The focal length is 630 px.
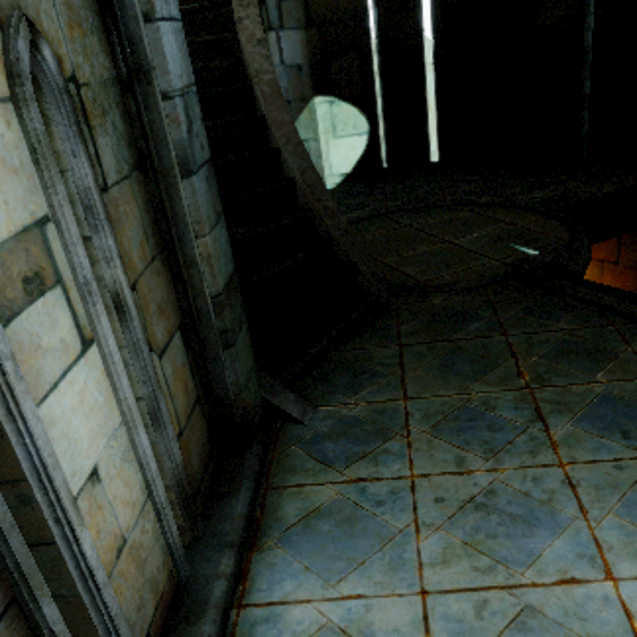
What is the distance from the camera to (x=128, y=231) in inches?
124

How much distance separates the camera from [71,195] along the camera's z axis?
106 inches

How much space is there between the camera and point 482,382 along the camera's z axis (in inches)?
189

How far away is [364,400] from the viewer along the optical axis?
4821 millimetres

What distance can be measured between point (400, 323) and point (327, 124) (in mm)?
6715

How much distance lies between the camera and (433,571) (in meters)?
3.14

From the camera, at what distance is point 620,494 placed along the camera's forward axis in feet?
11.3

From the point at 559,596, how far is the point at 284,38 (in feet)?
35.4

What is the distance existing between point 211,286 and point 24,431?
6.35ft

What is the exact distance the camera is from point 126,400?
278 cm

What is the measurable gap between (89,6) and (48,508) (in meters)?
2.22

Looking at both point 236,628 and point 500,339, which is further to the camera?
point 500,339

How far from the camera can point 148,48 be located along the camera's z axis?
3362 mm

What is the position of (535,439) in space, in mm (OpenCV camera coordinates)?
(1461, 819, 4038)

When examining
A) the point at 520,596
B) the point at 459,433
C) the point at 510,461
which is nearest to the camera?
the point at 520,596

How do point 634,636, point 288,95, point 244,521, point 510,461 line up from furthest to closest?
point 288,95
point 510,461
point 244,521
point 634,636

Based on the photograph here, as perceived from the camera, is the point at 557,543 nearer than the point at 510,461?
Yes

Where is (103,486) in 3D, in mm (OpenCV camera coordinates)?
(-857, 692, 2559)

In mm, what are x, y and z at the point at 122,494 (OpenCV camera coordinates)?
(-829, 770, 2717)

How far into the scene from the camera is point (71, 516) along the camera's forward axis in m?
2.21

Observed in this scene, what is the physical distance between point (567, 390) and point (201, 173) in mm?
2957

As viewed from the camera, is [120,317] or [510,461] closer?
[120,317]

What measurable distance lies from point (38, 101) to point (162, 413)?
4.77 ft
